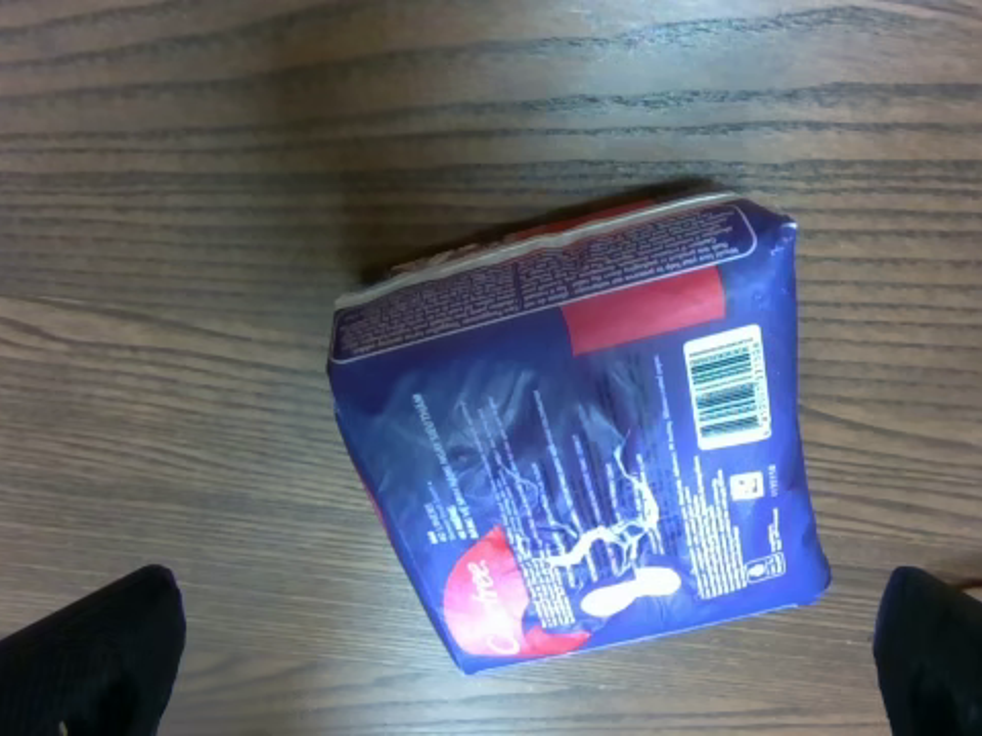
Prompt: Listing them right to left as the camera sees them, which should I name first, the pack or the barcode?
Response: the barcode

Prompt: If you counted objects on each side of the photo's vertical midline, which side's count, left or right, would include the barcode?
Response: right

